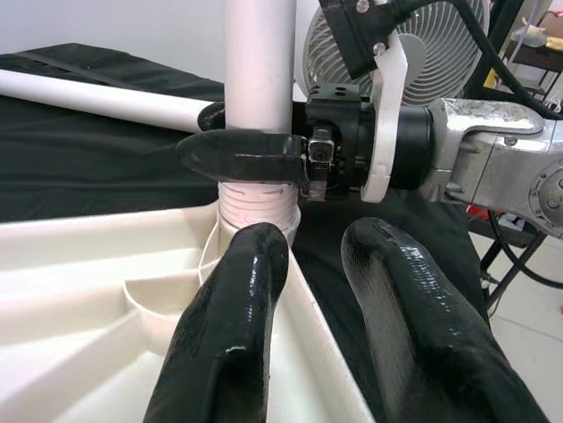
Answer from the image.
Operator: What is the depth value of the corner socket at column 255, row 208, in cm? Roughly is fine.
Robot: 20 centimeters
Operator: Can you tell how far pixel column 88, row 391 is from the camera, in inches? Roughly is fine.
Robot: 6 inches
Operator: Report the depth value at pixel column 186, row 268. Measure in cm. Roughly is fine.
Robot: 21 centimeters
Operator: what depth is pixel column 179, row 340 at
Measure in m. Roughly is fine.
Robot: 0.06 meters
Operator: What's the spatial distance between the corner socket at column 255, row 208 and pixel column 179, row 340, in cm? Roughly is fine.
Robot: 14 centimeters
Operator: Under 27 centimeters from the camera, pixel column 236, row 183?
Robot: yep
